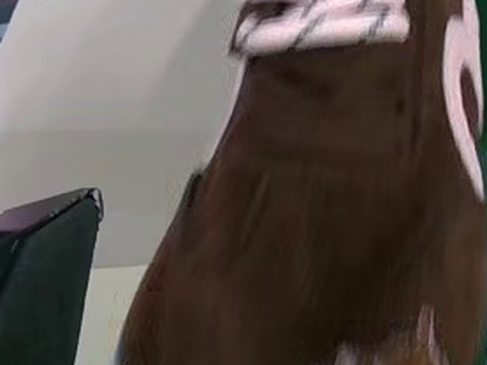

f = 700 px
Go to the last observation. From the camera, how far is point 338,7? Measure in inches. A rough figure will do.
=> 6
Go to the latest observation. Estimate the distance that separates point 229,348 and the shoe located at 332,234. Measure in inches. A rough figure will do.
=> 1
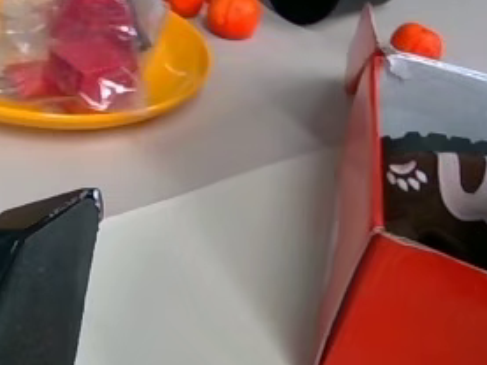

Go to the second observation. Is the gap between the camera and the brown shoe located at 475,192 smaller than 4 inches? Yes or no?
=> No
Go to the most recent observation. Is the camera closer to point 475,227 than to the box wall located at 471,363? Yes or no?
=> No
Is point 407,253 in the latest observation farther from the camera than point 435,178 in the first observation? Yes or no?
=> Yes
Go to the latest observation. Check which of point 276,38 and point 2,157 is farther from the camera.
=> point 276,38
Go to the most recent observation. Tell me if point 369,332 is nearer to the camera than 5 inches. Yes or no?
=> No
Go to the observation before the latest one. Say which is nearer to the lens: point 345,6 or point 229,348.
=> point 229,348
